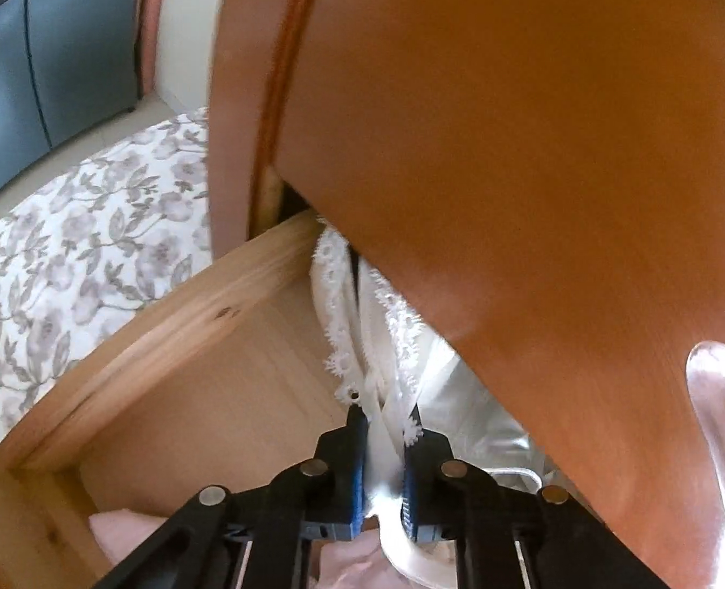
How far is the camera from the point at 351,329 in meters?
0.12

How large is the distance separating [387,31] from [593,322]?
3.41 inches

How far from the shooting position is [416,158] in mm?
79

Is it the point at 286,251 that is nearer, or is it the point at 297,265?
the point at 286,251

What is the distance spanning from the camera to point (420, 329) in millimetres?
113

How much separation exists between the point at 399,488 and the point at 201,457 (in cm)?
12.2

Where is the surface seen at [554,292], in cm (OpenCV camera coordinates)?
(4.6, -0.1, 7.1)

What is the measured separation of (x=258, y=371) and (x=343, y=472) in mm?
118

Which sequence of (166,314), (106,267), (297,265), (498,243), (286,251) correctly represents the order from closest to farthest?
(498,243)
(166,314)
(286,251)
(297,265)
(106,267)

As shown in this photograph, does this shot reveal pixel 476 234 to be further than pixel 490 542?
Yes

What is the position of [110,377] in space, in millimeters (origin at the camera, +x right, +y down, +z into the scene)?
(-105, 32, 105)

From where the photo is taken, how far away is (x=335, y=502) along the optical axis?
0.07 metres

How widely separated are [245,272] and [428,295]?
3.38 inches

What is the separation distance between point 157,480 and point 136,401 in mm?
45

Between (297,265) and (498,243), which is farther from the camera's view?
(297,265)

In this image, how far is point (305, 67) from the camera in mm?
85

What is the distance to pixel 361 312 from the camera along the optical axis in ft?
0.38

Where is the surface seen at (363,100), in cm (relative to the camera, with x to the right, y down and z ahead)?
(0.0, -5.3, 8.0)

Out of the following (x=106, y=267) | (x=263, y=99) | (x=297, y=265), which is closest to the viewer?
(x=263, y=99)

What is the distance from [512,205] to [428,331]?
5.8 cm

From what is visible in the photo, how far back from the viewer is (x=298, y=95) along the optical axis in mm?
93

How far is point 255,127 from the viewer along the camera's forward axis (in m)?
0.11

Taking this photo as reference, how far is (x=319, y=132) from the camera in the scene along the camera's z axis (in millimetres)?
97
